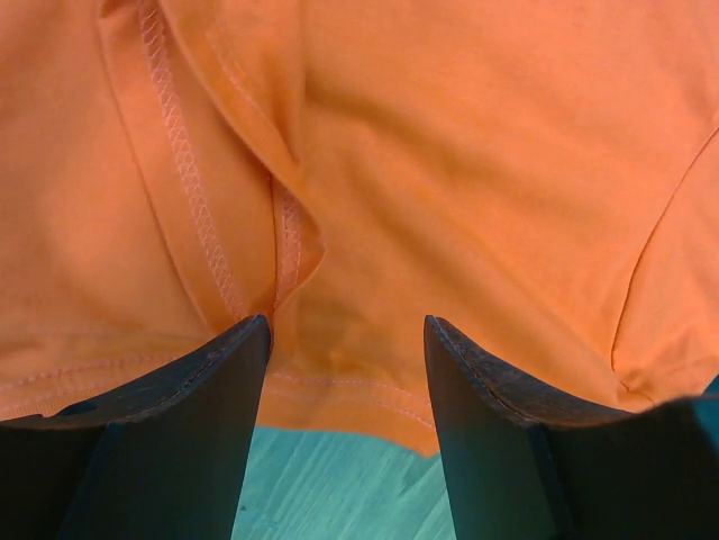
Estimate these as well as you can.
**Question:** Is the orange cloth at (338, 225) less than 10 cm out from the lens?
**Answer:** No.

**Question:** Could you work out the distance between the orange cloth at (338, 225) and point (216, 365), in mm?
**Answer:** 91

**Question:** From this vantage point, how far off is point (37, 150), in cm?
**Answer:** 14.7

